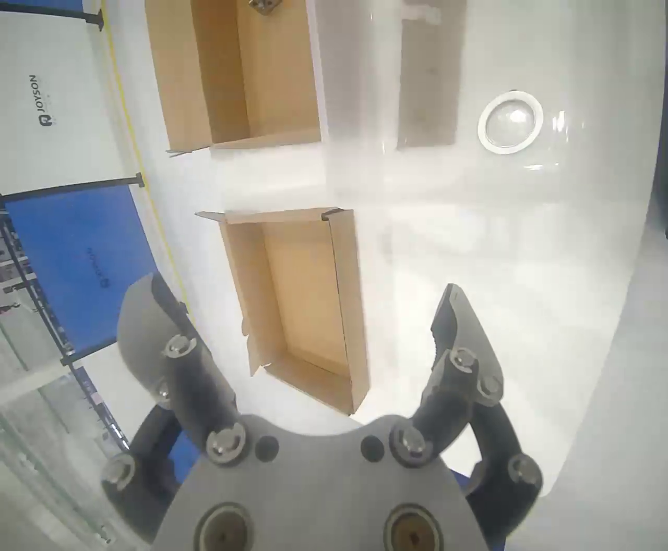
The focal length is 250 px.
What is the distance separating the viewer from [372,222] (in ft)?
1.072

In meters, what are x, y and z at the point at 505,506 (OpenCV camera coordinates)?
(0.047, 0.060, 0.058)

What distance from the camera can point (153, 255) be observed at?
108.13 inches

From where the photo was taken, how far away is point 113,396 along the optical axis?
2460 millimetres

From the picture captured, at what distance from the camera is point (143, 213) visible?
262.8 centimetres

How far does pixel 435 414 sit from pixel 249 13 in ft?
1.640

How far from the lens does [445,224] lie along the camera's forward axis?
0.893 ft

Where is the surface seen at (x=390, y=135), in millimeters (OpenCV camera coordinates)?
(74, -157, 276)

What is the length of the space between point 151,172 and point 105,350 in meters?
1.839

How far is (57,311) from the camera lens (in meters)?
2.059

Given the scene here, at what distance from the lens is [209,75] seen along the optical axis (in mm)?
341

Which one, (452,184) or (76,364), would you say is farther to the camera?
(76,364)

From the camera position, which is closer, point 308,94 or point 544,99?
point 544,99

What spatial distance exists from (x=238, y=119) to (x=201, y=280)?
2.335 m

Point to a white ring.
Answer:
(511, 129)

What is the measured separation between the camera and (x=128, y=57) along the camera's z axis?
1922 millimetres

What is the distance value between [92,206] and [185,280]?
107.8 cm

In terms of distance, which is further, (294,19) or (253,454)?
(294,19)
